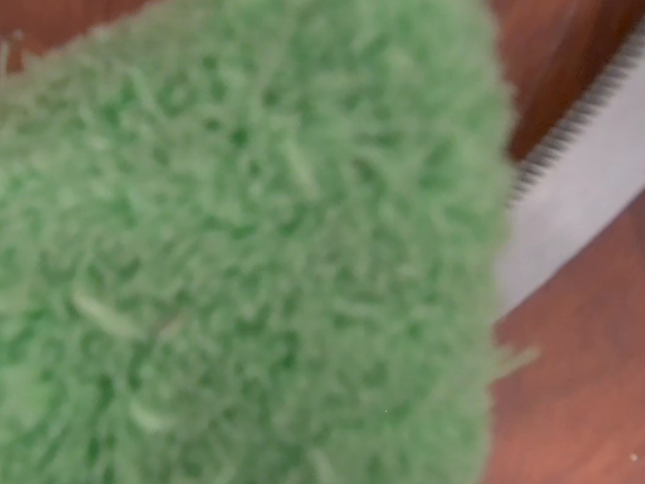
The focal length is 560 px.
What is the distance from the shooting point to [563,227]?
0.092 meters

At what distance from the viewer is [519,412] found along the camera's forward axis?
112mm

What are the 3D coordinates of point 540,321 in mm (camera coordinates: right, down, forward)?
(35, 13, 105)

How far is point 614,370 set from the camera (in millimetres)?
111

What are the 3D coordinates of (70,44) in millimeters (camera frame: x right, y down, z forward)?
(-34, -25, 74)

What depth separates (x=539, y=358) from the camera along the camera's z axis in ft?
0.354

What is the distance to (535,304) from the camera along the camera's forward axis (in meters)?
0.103

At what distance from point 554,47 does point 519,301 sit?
0.032 metres

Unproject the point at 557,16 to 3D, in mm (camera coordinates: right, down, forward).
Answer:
(28, -26, 87)

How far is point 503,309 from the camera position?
9.2 centimetres

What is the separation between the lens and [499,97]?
0.088m

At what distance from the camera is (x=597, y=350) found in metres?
0.109

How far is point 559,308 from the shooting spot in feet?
0.343
